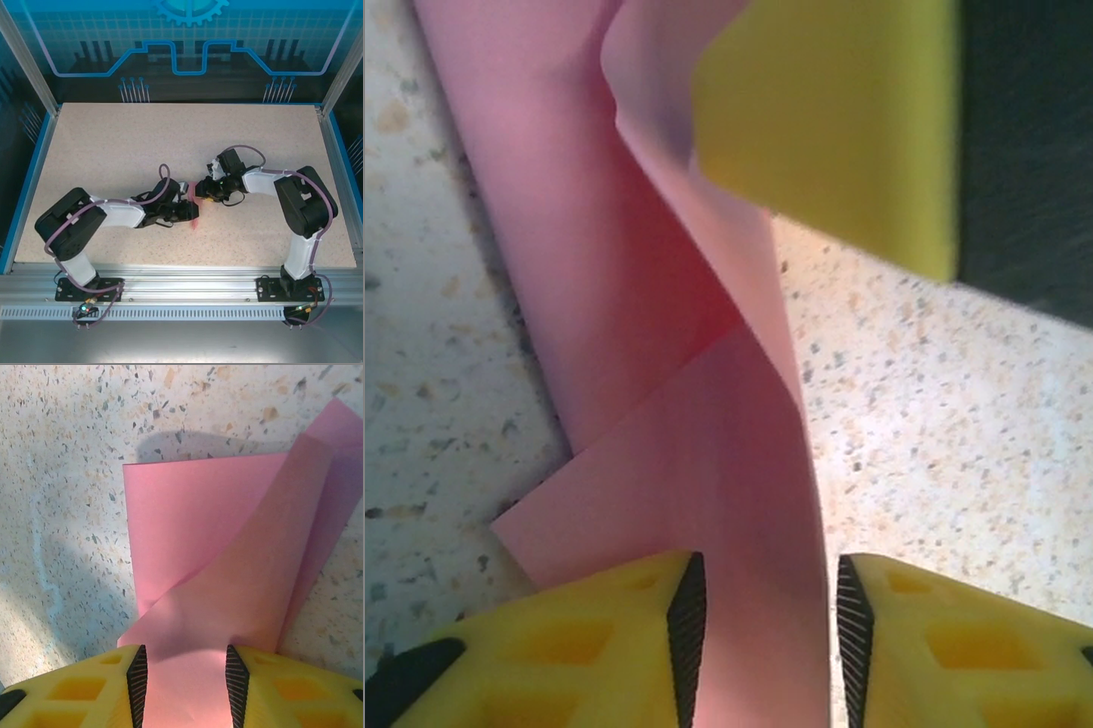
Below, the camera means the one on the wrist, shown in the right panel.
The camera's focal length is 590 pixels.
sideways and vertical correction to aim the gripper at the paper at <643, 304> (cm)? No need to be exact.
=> Left: 2 cm; up: 4 cm.
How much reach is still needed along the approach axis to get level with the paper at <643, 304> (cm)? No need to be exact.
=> 2 cm.
